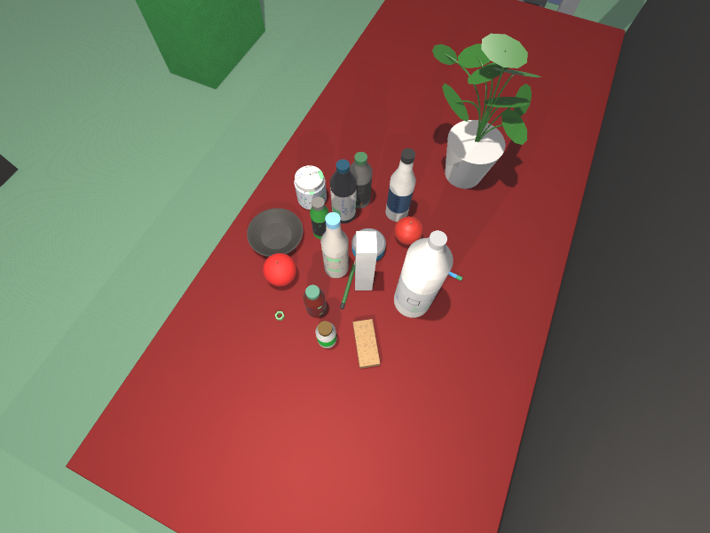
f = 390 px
Q: Find which of the plate at <274, 232> and the surface at <1, 527> lies farther from the camera.
A: Probably the surface at <1, 527>.
Q: Which object lies further away from the lens, the surface at <307, 150> or the bottle at <362, 178>?
A: Looks like the surface at <307, 150>.
Q: Going by depth from the camera, is the surface at <659, 51> the nearer one relative to the surface at <428, 258>?
A: no
